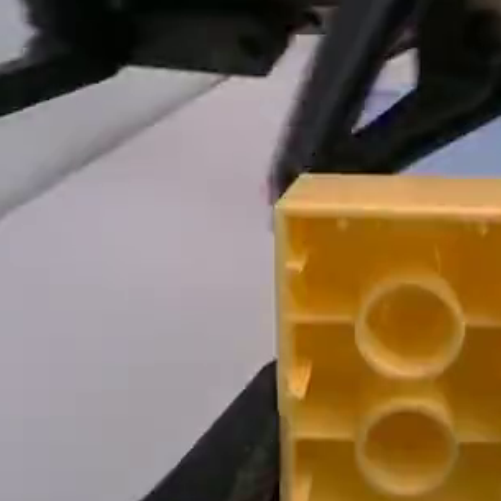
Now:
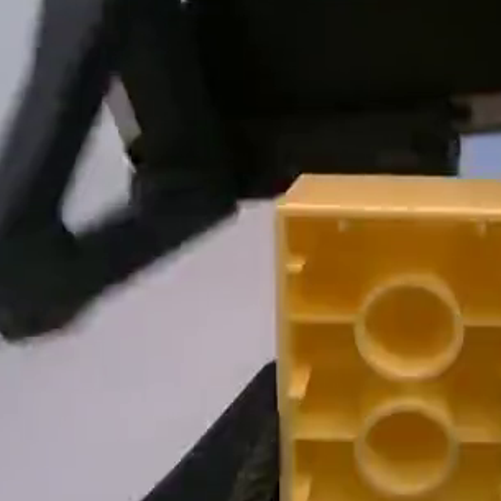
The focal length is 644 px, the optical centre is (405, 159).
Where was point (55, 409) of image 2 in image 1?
[56, 280]
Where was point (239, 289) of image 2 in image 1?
[243, 213]
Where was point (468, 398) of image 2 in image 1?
moved
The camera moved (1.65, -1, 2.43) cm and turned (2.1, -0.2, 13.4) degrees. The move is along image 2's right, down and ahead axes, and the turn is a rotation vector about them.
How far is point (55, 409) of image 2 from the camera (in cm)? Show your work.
Same point in image 1: (56, 280)
Lens distortion: too large to triangulate
Depth ≈ 43.1 cm
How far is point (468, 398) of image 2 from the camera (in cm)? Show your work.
Same point in image 1: it moved, so can't triangulate
Depth ≈ 7.9 cm
